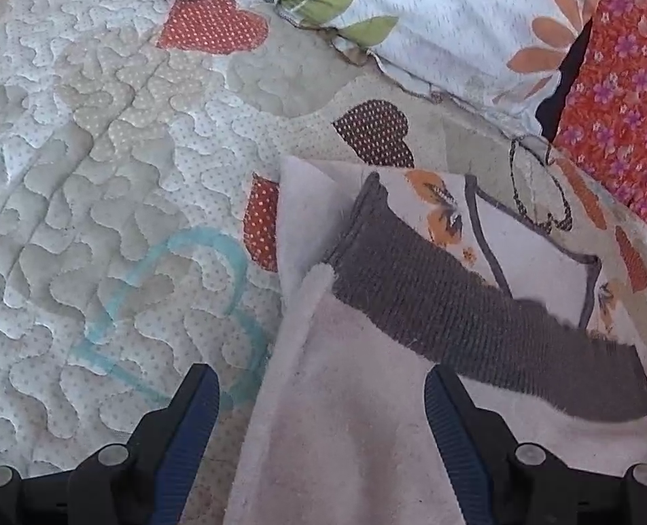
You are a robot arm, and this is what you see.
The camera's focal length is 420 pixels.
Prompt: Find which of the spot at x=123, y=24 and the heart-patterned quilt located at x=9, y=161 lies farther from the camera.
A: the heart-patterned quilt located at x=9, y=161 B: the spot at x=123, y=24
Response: B

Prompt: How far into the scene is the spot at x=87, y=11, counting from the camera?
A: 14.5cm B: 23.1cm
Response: B

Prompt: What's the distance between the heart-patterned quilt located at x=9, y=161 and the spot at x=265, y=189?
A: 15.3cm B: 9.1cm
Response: A

